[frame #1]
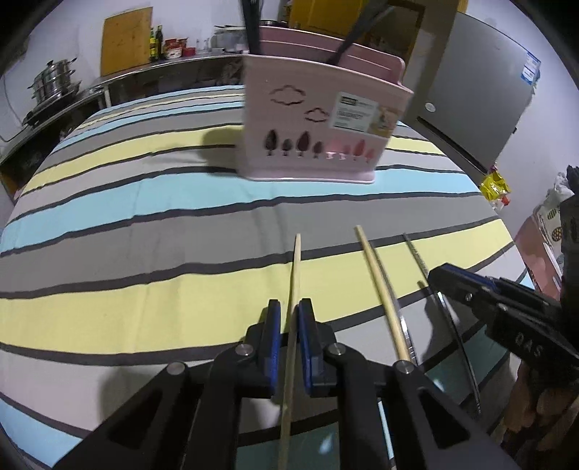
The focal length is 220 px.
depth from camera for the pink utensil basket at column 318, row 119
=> 155 millimeters
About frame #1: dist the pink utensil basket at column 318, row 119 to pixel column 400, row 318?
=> 160 millimeters
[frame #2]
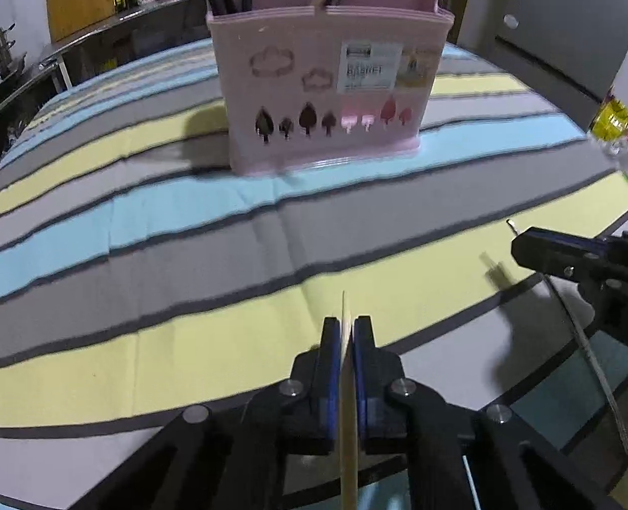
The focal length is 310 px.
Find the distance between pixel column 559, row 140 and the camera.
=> 236 millimeters
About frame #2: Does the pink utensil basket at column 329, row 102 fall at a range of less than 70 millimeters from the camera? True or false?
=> false
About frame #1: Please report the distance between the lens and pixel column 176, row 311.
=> 114 millimeters
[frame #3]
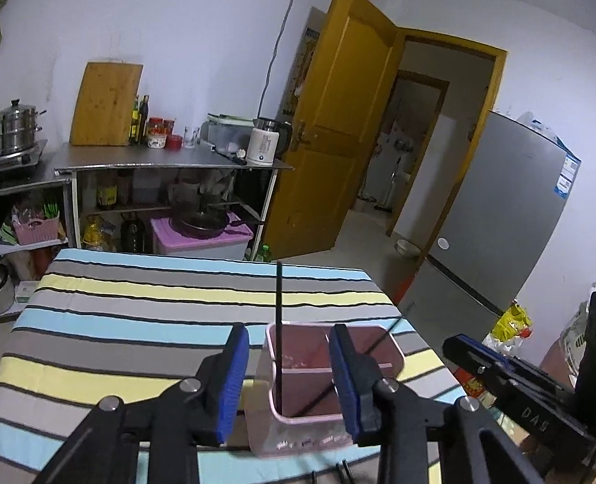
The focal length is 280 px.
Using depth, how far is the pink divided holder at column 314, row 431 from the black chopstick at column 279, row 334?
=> 123 millimeters
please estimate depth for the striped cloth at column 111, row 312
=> 347 millimeters
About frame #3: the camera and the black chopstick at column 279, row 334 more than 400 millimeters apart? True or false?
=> false
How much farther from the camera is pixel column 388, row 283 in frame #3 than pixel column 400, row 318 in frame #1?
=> 2080 millimeters
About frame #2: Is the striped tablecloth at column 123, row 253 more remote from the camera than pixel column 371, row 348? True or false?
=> true
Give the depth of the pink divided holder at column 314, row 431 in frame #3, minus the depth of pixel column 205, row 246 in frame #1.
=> 86 millimeters
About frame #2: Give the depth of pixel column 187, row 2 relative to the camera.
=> 1006 millimeters
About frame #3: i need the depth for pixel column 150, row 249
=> 1443 millimeters
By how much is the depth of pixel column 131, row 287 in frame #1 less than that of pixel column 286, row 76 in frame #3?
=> 1512 millimeters
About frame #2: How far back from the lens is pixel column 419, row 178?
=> 202 millimeters
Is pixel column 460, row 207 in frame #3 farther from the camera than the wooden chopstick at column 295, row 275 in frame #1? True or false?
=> true
